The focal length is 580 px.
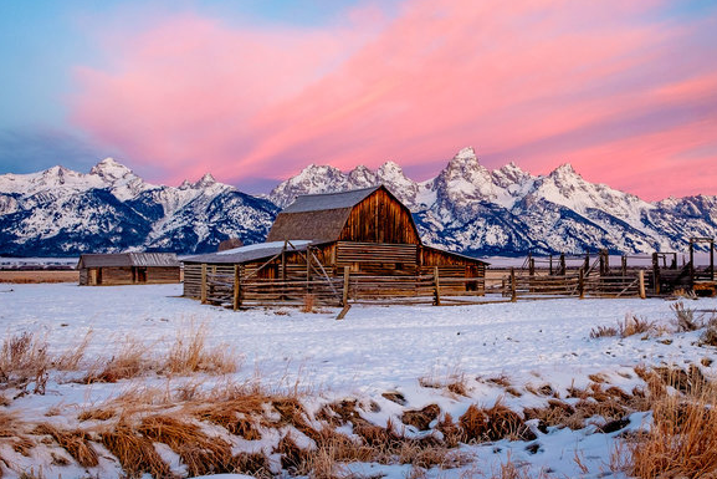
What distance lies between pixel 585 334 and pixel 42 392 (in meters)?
11.3

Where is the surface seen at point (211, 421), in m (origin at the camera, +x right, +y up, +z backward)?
(-1.45, -1.88, -6.19)

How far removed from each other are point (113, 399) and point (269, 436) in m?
1.89

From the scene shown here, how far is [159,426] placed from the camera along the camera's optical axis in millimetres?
5875

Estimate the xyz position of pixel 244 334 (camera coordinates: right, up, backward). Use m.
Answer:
(-3.01, -2.65, -16.62)

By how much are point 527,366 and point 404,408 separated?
3231 millimetres

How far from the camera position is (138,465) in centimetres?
556

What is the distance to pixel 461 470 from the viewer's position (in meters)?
5.13

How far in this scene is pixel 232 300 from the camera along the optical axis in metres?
26.9

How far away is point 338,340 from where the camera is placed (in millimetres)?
14491

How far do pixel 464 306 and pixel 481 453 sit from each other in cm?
2034

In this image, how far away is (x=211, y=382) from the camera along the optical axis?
27.7 ft

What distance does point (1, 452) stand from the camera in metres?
5.34

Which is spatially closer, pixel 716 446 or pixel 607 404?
pixel 716 446

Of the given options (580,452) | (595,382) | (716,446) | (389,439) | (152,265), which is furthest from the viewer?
(152,265)

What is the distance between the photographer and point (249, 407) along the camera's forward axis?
6531 millimetres

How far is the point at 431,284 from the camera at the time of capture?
30.9 meters

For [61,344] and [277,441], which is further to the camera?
[61,344]

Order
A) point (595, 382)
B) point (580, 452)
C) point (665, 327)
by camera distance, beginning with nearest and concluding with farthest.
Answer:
1. point (580, 452)
2. point (595, 382)
3. point (665, 327)

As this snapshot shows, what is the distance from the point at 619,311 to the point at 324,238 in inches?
858

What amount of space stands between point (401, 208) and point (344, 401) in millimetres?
33543

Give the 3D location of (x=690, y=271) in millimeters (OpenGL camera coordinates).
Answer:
(20527, -1996, -32939)

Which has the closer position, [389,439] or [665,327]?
[389,439]
